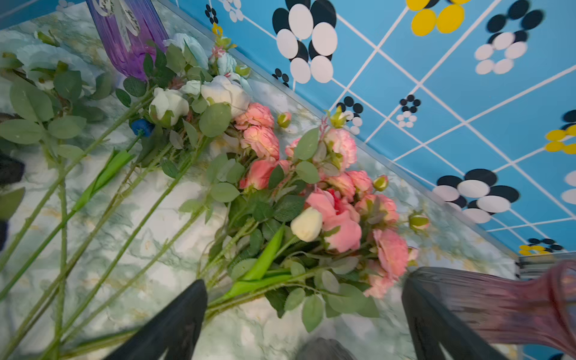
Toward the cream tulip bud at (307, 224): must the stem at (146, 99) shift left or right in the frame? right
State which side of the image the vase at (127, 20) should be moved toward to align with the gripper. right
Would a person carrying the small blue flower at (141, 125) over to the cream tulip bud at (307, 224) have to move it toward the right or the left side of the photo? right
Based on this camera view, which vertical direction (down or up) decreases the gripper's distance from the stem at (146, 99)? up
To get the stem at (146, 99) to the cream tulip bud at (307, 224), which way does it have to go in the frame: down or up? down
